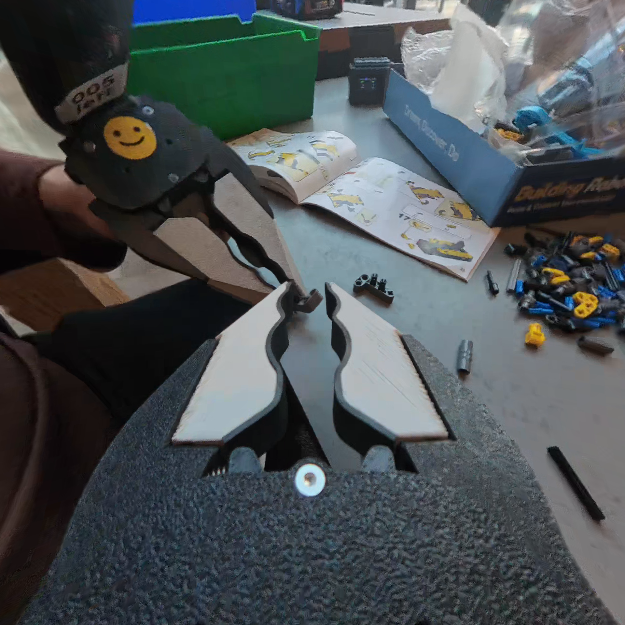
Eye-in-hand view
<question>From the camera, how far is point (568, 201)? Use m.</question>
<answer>around 0.243 meters</answer>
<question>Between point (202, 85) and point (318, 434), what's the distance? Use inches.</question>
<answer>around 16.6 inches</answer>
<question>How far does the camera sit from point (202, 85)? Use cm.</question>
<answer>around 32.9 centimeters</answer>
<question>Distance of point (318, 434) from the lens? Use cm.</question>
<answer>around 14.9 centimeters</answer>
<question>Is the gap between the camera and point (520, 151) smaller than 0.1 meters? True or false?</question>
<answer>false</answer>
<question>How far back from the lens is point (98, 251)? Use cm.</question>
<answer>around 25.4 centimeters</answer>
